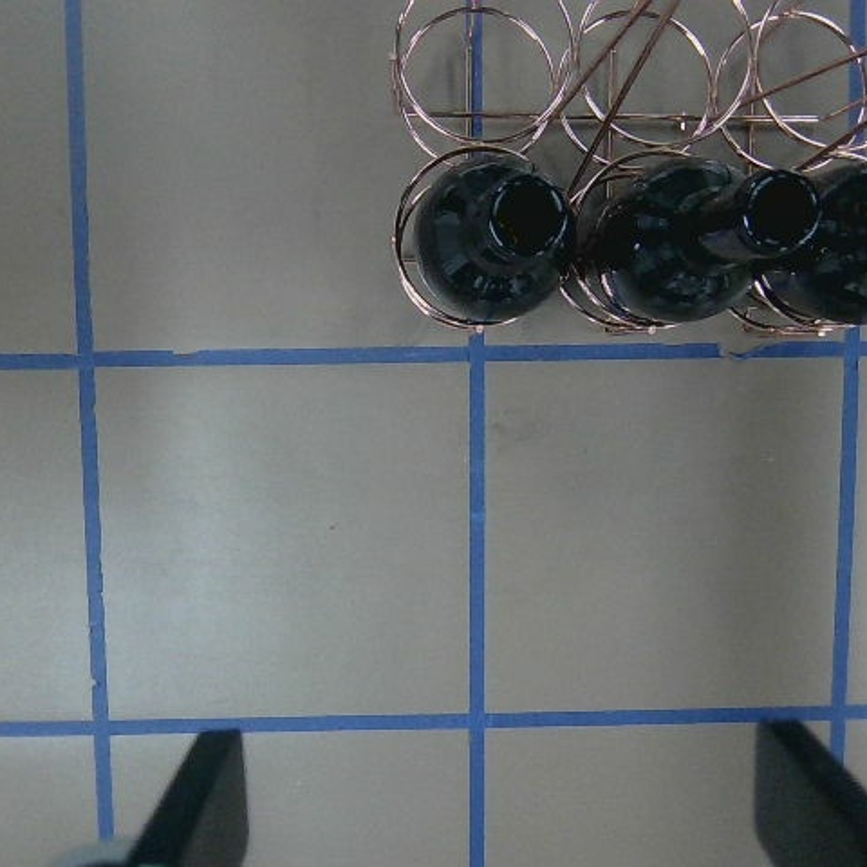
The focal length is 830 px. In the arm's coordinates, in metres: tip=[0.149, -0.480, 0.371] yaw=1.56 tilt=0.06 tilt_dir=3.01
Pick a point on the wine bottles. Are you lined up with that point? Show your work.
Wine bottles: at (463, 250)
Where the gripper would land: (449, 503)
Gap right in the picture ≈ 0.003 m
Gap up in the picture ≈ 0.126 m
Picture right, in the arm's axes = (cos(yaw), sin(yaw)) = (cos(1.56), sin(1.56)) = (0.011, 1.000)
Picture up, in the arm's axes = (-sin(yaw), cos(yaw)) = (-1.000, 0.011)
Move = gap right × picture right + gap up × picture up = 0.003 × (0.011, 1.000) + 0.126 × (-1.000, 0.011) = (-0.126, 0.004) m
Target = tip + move = (0.149, -0.480) + (-0.126, 0.004) = (0.023, -0.476) m
Length of the move = √((-0.126)² + 0.004²) = 0.126 m
Lined up (within 0.02 m)? 0.126 ≥ 0.02, so no
